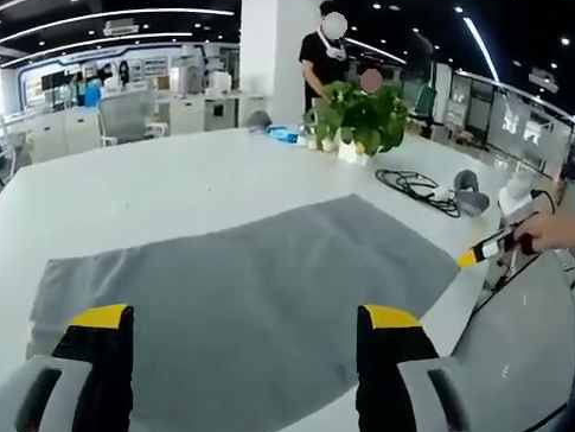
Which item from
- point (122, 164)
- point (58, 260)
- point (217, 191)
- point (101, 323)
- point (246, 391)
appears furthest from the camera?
point (122, 164)

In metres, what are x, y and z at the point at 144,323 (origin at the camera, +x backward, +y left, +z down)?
(-0.257, 0.173, 0.140)

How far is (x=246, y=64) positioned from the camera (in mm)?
3488

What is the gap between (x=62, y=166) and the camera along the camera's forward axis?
0.638 m

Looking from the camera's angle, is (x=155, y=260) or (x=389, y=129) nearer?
(x=155, y=260)

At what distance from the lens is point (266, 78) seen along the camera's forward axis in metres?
3.158

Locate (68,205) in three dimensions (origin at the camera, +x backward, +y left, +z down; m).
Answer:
(-0.444, 0.535, -0.011)

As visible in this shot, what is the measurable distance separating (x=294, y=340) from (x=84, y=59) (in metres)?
7.479

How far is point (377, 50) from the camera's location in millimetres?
4682

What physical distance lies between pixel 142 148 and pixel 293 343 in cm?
89.8

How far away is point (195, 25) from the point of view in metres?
4.832

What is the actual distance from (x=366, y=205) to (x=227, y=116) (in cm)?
451.5

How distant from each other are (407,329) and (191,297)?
29.0 centimetres

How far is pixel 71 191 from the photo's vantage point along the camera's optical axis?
50.1cm

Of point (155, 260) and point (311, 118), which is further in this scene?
point (311, 118)

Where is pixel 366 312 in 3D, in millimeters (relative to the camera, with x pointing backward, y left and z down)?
(-108, -38, 45)

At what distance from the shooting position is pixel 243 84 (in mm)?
3647

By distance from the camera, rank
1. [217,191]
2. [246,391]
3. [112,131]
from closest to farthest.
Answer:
[246,391], [217,191], [112,131]

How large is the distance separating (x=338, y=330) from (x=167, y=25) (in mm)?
7268

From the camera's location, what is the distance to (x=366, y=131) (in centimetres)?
72.3

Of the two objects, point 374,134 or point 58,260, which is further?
point 374,134

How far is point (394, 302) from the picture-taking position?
0.336 meters

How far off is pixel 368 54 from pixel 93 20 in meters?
6.743
